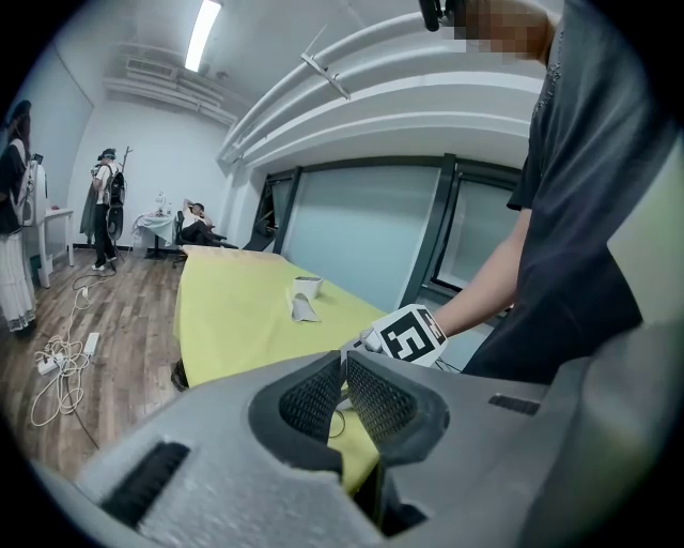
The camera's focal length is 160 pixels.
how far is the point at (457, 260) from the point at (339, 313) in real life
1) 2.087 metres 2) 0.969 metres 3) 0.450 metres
2)

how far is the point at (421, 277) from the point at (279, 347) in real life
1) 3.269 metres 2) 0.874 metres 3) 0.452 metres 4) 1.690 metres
2)

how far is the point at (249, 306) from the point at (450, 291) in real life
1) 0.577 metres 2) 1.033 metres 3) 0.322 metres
2)

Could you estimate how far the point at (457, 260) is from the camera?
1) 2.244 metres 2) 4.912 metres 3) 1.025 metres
3)

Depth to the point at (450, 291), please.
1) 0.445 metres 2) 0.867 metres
2)

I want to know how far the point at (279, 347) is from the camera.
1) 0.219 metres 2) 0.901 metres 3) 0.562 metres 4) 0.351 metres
4)

